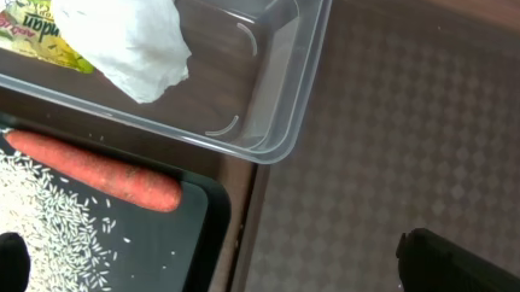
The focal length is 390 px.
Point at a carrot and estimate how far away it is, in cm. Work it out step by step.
Location: (133, 184)
Edge pixels: (9, 143), (179, 199)
Span in the image = √((179 - 9)² + (199 - 143)²) = 179 px
Physical span ≈ 13.2 cm
Distance from the camera = focal length × physical span / span in the image = 390 × 13.2 / 179 = 28.8 cm
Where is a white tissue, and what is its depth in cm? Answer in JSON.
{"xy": [114, 11], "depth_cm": 29.1}
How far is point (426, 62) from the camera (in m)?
0.367
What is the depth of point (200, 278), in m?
0.301
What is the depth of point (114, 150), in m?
0.293
